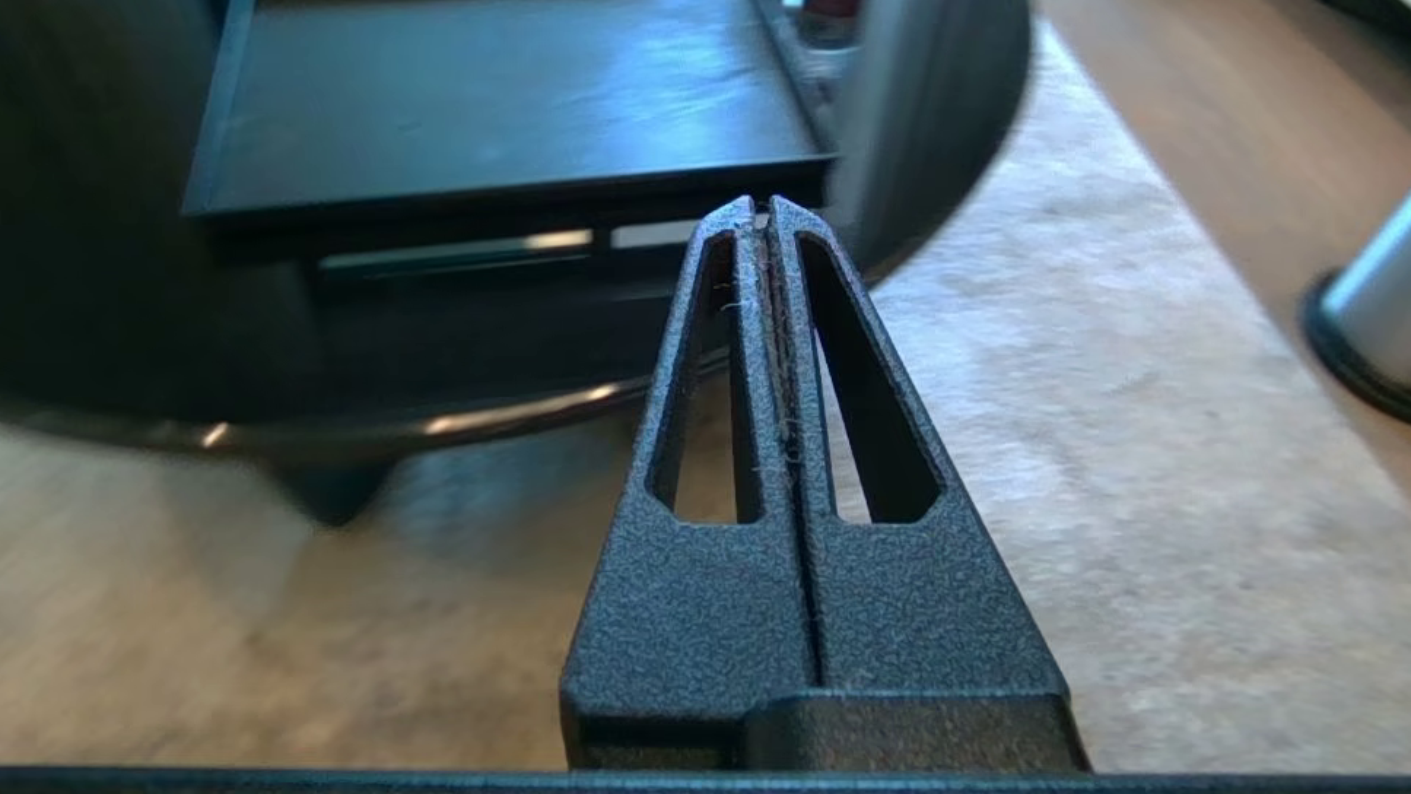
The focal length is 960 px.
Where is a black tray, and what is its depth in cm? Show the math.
Position in the image: (493, 98)
Edges: (204, 120), (810, 86)
Size in the image = √((810 − 204)² + (120 − 86)²) = 607 px
Real size ≈ 33.9 cm
Distance from the camera = focal length × real size / size in the image = 960 × 33.9 / 607 = 53.6 cm
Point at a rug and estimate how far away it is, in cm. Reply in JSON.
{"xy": [59, 602], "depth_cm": 81.4}
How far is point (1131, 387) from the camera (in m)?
1.024
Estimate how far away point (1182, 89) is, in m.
1.407
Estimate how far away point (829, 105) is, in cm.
57.8
